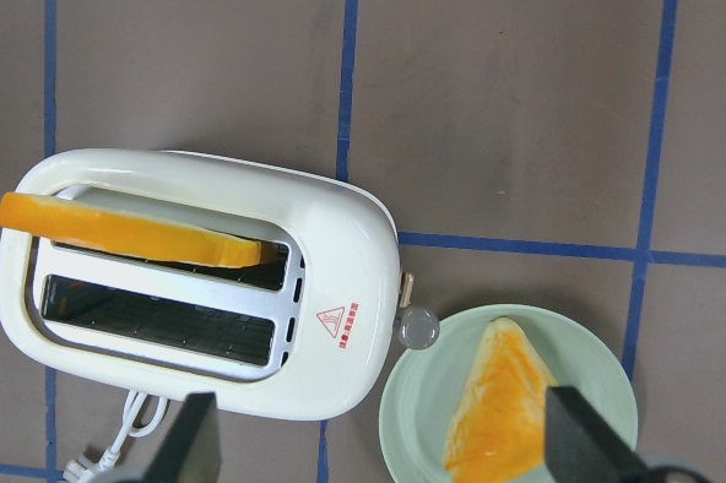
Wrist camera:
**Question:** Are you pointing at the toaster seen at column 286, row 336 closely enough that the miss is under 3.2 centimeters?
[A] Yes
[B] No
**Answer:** [B] No

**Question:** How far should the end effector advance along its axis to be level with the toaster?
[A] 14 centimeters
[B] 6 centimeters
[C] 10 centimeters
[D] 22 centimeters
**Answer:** [A] 14 centimeters

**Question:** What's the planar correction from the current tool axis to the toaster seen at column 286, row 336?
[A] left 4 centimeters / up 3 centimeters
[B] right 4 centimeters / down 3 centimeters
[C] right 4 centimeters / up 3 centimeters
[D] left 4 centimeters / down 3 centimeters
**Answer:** [D] left 4 centimeters / down 3 centimeters

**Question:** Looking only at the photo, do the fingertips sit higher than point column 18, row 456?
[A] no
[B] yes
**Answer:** [B] yes

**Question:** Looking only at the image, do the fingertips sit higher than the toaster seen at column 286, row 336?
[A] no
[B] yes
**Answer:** [A] no

